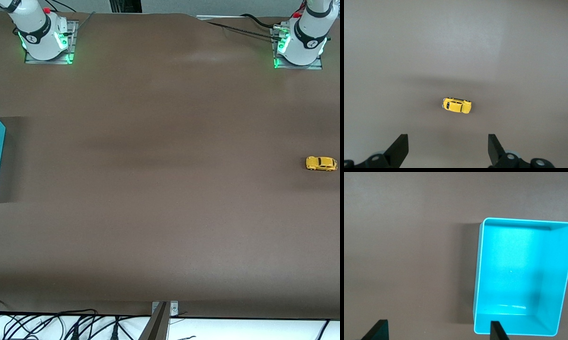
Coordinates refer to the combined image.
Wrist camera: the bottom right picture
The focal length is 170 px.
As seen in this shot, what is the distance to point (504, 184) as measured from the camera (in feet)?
1.70

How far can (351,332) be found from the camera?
1.898 ft

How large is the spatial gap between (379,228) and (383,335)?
45.0cm

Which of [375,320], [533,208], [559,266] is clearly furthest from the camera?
[375,320]

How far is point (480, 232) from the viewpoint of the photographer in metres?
0.48

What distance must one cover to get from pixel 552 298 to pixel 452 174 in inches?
18.45

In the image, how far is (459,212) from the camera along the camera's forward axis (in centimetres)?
52.5

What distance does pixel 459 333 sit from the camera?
59.3 cm

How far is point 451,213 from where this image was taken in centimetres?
52.5

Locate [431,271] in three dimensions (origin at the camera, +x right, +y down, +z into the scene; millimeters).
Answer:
(-80, 49, 552)

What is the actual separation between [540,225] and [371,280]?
0.55m

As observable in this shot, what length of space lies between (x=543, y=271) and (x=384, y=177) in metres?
0.57

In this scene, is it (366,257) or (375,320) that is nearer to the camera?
(366,257)

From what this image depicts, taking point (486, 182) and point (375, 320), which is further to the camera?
point (375, 320)

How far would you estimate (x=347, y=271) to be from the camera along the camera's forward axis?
1.780ft

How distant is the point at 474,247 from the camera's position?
544 millimetres

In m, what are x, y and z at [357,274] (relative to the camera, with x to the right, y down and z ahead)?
(-0.317, 0.059, 0.545)
